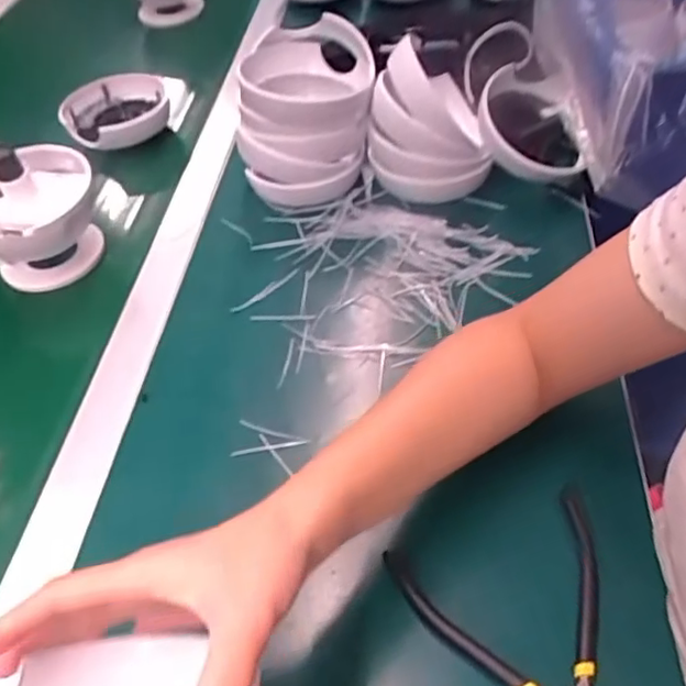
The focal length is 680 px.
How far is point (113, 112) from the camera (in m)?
0.73
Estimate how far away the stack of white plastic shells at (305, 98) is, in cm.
64.1
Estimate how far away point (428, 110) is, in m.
0.57
